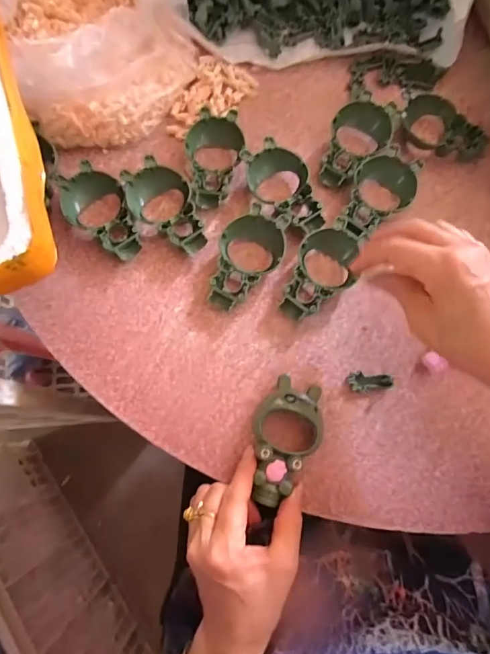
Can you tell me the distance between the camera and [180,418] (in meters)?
0.35

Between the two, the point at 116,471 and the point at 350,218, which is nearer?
the point at 350,218

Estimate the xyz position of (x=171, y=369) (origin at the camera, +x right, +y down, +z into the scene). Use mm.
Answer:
(-67, 38, 358)

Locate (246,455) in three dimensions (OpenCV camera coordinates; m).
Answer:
(0.001, 0.107, 0.333)

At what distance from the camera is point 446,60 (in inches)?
17.66

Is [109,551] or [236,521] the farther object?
[109,551]

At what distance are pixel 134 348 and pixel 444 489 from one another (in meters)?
0.29

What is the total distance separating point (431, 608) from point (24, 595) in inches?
27.68

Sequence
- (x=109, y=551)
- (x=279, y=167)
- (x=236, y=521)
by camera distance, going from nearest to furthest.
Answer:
(x=236, y=521) → (x=279, y=167) → (x=109, y=551)

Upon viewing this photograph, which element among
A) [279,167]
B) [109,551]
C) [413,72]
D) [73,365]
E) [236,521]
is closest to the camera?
[236,521]

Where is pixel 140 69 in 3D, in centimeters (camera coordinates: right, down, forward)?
(-10.6, -26.1, 39.7)

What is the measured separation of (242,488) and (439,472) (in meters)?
0.17

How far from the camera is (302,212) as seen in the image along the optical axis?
401 mm

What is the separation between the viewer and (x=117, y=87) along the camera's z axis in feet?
1.28

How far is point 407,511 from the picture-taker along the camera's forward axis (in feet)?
1.10

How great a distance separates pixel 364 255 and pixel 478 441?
0.20 meters

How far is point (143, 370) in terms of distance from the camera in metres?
0.36

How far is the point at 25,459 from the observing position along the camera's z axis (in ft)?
3.29

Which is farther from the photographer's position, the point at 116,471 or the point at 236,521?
the point at 116,471

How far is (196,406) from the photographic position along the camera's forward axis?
1.156ft

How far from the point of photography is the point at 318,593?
13.24 inches

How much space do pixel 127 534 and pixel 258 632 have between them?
89.0 cm

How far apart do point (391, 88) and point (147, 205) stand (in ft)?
1.00
